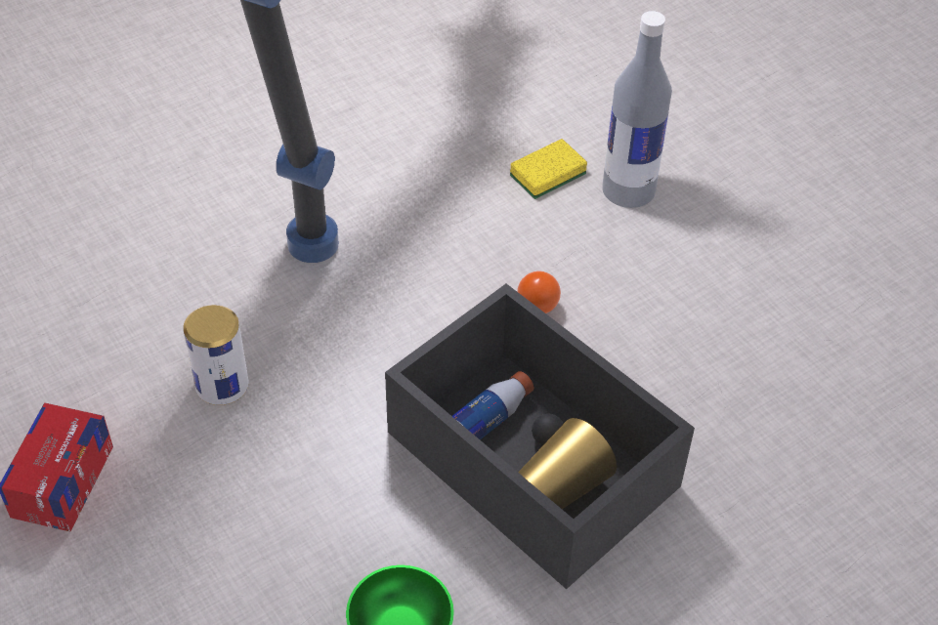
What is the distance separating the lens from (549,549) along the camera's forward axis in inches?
62.95

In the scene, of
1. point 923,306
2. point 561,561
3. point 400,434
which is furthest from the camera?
point 923,306

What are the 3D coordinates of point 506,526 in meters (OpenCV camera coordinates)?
(0.043, 0.246, 1.651)

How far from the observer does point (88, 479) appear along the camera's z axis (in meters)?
1.681

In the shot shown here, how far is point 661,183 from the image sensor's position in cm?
204.8

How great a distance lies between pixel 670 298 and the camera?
190.8 cm

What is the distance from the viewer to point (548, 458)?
1.644m

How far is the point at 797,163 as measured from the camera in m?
2.079

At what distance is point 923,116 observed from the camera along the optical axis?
214.9cm

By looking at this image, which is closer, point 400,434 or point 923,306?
point 400,434

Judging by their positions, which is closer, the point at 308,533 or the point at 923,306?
the point at 308,533

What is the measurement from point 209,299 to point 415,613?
540 mm

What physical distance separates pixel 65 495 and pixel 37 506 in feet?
0.123

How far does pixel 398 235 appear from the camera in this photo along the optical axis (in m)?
1.973

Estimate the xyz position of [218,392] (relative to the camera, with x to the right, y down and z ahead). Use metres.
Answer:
(-0.306, 0.097, 1.756)

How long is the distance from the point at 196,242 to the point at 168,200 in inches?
3.68

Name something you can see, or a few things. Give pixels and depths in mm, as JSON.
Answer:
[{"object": "ball", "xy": [540, 290], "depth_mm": 1844}, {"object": "box", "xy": [56, 467], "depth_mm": 1641}]

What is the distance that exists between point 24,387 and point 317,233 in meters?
0.421
